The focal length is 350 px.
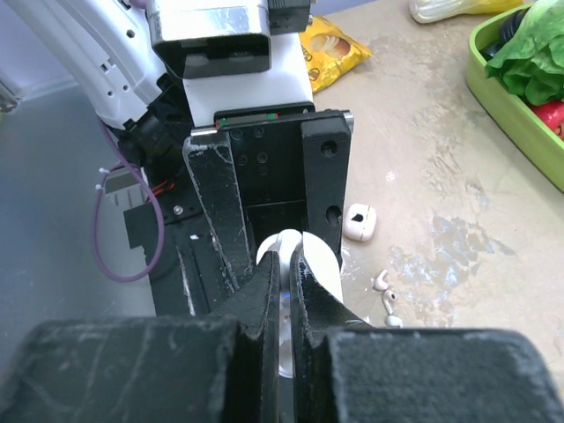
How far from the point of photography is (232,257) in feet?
0.550

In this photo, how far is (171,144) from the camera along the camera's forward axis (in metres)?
0.483

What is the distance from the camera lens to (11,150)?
1.951ft

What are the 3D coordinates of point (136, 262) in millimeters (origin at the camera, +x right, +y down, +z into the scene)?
(-219, 65, 493)

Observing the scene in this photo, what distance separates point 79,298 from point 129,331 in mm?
530

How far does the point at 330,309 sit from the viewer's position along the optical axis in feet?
0.276

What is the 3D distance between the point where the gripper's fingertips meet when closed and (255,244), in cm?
4.0

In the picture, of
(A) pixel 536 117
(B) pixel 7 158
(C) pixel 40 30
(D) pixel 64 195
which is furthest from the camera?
(B) pixel 7 158

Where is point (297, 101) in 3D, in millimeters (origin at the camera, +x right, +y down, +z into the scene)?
(4, -55, 167)

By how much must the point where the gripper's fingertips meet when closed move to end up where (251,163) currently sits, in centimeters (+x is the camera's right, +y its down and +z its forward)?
(-1.7, -4.4, 2.3)

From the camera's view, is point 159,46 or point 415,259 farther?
point 415,259

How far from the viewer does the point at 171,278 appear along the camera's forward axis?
0.480m

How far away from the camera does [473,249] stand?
1.579 feet

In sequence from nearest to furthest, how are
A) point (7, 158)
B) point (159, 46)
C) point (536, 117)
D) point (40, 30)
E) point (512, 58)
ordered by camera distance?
point (159, 46) → point (40, 30) → point (512, 58) → point (536, 117) → point (7, 158)

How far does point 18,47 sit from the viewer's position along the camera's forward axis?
23.50 inches

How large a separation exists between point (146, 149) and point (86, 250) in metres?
0.192

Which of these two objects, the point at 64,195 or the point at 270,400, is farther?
the point at 64,195

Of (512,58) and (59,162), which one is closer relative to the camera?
(512,58)

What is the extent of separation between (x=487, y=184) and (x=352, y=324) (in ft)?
1.889

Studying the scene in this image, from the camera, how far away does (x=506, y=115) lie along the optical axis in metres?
0.529

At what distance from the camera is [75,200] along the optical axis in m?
0.543

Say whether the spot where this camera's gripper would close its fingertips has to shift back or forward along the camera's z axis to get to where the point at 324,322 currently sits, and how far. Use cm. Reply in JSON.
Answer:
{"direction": "back", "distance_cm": 7.4}

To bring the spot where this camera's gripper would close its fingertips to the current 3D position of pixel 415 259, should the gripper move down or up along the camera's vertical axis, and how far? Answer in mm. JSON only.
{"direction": "down", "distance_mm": 41}

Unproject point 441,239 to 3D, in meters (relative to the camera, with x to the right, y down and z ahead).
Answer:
(0.217, 0.032, 0.490)

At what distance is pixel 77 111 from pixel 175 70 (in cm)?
60.5

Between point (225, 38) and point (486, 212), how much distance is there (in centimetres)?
49.8

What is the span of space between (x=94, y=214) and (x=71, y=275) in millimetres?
95
